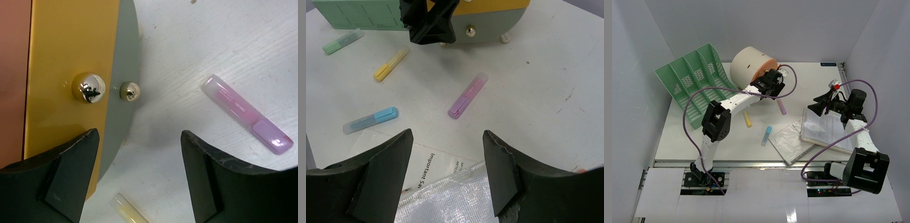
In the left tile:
Of the two candidates, the shiny knob at pixel (88, 87) and the pink highlighter at pixel (246, 113), the one nearest the TCP is the shiny knob.
